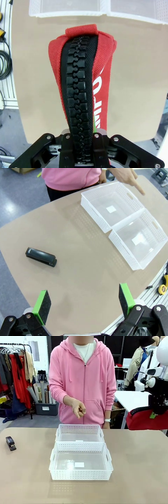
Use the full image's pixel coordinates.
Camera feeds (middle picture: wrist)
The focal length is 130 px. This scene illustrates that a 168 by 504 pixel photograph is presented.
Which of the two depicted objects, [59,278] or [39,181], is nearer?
[59,278]

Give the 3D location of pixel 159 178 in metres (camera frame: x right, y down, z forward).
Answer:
(1.991, -1.878, 2.473)

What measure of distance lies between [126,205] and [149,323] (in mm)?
709

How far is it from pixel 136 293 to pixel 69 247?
14.05 inches

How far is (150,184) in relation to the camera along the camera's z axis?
2.878 feet

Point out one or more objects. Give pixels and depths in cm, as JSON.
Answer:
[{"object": "stapler", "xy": [41, 256], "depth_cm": 42.3}]

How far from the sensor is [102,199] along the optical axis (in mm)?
652

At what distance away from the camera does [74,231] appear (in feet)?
1.793

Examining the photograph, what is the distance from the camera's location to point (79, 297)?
0.458 meters

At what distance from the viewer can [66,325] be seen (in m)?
0.412

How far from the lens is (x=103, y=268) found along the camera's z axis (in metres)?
0.520

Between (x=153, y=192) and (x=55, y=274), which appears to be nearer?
(x=55, y=274)

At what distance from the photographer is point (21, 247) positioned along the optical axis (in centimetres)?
46.9

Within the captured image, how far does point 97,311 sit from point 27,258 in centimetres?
34.5

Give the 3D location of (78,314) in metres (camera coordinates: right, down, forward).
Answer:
(-0.019, 0.233, 0.436)

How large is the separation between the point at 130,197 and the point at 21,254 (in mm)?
632

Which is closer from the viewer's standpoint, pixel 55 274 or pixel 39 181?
pixel 55 274

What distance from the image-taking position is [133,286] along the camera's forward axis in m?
0.526
